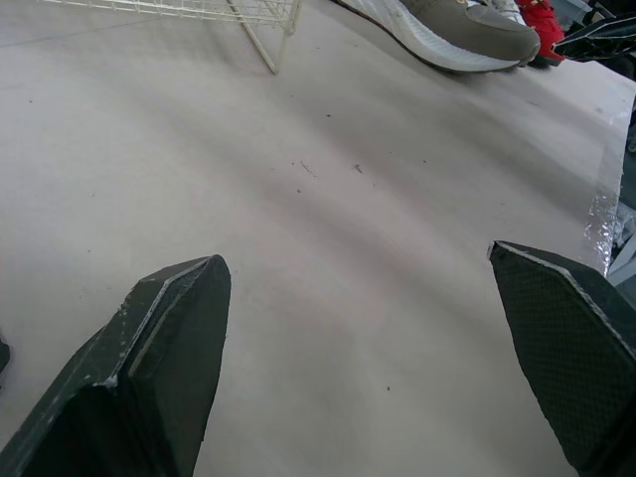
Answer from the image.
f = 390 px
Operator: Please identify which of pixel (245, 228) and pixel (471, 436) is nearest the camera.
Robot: Pixel (471, 436) is closer.
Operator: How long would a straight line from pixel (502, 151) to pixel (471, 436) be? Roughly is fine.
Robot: roughly 24 cm
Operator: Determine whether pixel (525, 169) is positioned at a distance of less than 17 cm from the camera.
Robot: Nope.
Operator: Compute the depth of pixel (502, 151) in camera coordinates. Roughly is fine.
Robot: Around 32 cm.
